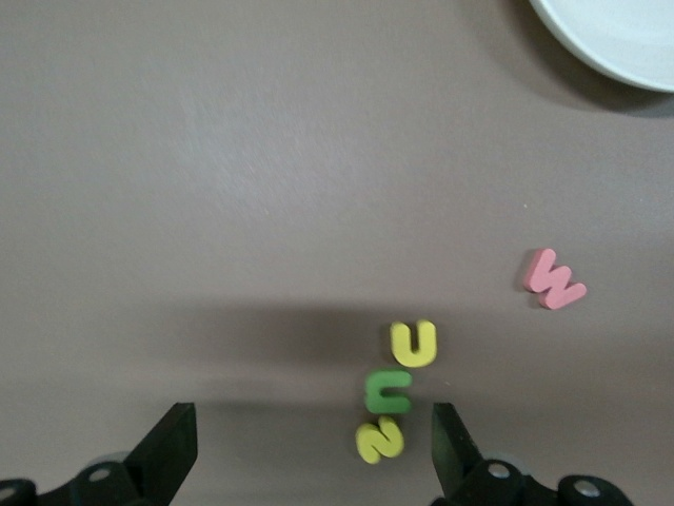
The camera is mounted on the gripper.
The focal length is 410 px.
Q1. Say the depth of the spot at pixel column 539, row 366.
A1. 236 mm

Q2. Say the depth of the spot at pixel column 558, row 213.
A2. 232 mm

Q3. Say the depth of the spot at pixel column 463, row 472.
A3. 112 mm

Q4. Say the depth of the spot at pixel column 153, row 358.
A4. 214 mm

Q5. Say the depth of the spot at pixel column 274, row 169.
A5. 215 mm

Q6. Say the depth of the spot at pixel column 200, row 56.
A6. 208 mm

